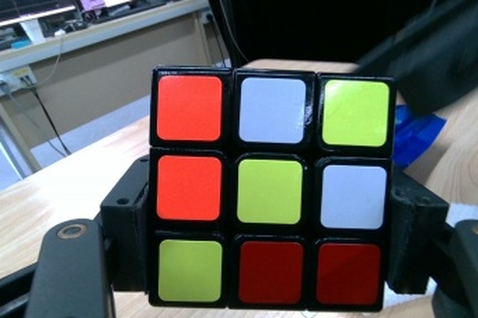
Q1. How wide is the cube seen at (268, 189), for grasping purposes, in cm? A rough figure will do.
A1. 6 cm

